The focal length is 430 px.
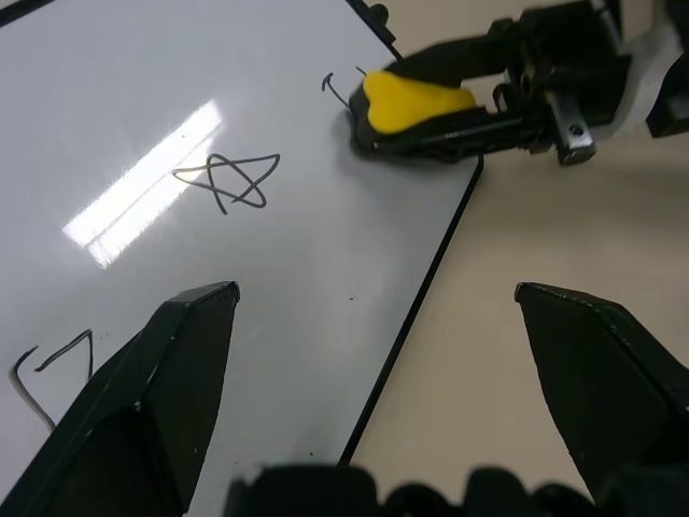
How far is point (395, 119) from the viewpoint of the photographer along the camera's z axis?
201 mm

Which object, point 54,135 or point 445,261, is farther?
point 445,261

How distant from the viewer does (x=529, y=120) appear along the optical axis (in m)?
0.193

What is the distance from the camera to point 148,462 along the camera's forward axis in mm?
62

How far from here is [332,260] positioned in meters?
0.206

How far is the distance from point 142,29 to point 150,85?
0.029 meters

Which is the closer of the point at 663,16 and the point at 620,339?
the point at 620,339

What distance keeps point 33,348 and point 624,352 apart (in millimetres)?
160

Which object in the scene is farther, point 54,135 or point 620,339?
point 54,135

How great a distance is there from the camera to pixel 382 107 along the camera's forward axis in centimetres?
20.1

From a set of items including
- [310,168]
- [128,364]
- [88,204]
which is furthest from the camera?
[310,168]

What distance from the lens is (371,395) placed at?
203 mm

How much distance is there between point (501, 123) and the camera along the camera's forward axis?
19.4 centimetres

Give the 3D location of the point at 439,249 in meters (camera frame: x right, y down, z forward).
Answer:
(0.057, -0.006, 0.257)

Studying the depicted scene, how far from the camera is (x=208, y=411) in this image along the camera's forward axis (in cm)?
8.2

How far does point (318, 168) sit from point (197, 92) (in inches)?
2.59

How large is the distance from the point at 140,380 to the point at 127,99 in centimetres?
15.0

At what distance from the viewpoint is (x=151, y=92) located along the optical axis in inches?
6.98

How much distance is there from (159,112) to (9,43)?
2.13 inches

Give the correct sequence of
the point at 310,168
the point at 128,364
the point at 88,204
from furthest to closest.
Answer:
1. the point at 310,168
2. the point at 88,204
3. the point at 128,364

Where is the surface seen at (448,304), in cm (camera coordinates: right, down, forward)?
(5.8, 2.5, 24.0)

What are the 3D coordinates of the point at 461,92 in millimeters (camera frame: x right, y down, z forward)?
(61, -88, 220)

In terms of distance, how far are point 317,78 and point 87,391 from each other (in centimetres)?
21.0
